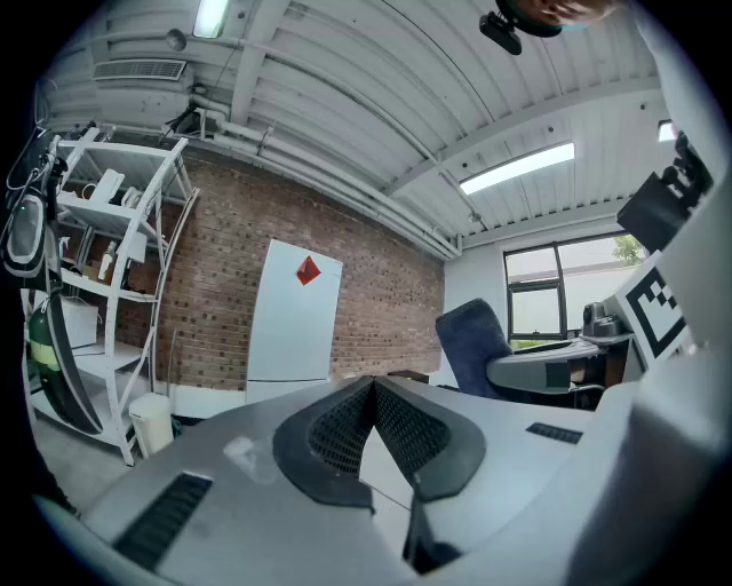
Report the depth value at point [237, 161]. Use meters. 1.270 meters
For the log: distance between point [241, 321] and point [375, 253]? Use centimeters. 173.4 centimeters
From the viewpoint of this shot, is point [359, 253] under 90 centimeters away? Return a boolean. false
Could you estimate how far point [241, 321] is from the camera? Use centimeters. 129.4 centimeters
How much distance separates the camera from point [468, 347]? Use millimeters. 152 millimeters
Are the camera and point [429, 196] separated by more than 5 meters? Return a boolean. false
